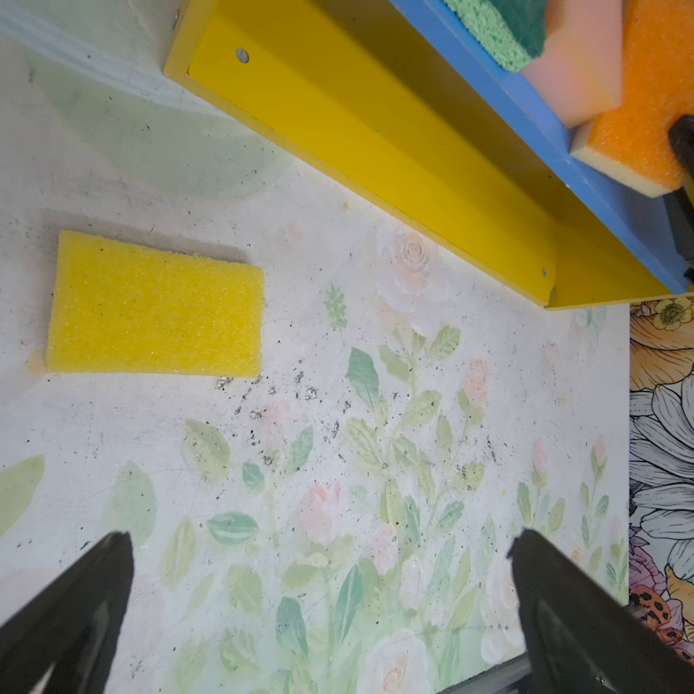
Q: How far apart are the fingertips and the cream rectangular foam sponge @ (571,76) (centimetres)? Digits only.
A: 26.5
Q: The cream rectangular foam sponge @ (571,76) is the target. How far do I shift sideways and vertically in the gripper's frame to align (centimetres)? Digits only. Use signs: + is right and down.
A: [14.3, -11.1]
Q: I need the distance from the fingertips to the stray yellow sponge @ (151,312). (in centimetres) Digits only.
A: 17.1
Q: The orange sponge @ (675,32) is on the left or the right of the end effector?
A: right
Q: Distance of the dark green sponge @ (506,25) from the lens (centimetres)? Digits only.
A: 18.9
